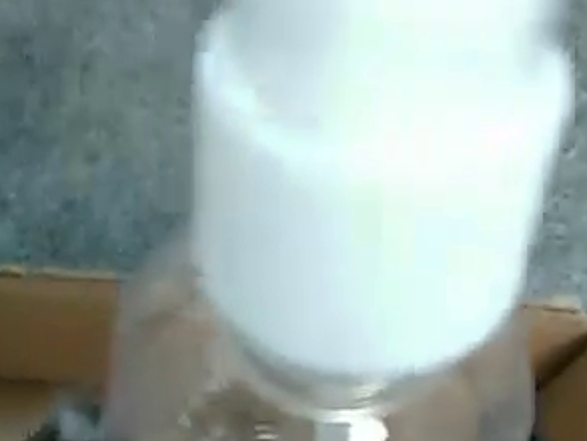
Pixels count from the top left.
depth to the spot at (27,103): 20.2 cm
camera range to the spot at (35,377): 17.1 cm
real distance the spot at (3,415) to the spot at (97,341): 2.9 cm
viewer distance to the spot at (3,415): 16.8 cm
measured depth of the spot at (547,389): 15.1 cm
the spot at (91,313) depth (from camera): 14.8 cm
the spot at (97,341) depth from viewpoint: 15.6 cm
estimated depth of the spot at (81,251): 18.5 cm
